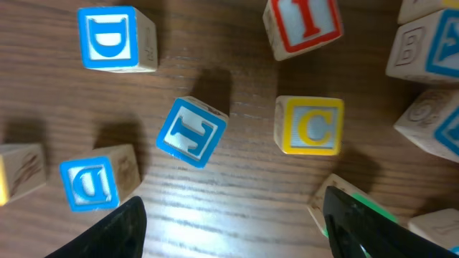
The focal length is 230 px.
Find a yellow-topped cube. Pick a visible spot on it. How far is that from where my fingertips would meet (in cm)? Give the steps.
Where the fingertips would meet: at (226, 213), depth ≈ 9.5 cm
Yellow-topped cube: at (308, 119), depth ≈ 12.0 cm
Forward = object depth - fingertip depth = 12.0 - 9.5 = 2.5 cm
Right of the fingertips ≈ 4.2 cm
Down from the fingertips ≈ -3.9 cm
Straight-line distance = sqrt(forward^2 + right^2 + down^2) = sqrt(2.5^2 + 4.2^2 + (-3.9)^2) = 6.3 cm
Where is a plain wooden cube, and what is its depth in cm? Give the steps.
Position in the image: (23, 169)
Opposite edges: (23, 144), (23, 195)
Size in the image = 195 - 144 = 51 px
True size ≈ 3.2 cm
Distance from the camera = focal length * true size / size in the image = 230 * 3.2 / 51 = 14.4 cm
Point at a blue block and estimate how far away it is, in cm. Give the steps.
Position in the image: (191, 132)
Opposite edges: (166, 119), (217, 144)
Size in the image = sqrt((217 - 166)^2 + (144 - 119)^2) = 57 px
True size ≈ 3.0 cm
Distance from the camera = focal length * true size / size in the image = 230 * 3.0 / 57 = 12.1 cm
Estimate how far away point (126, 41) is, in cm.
11.8
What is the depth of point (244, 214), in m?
0.16
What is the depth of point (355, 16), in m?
0.14
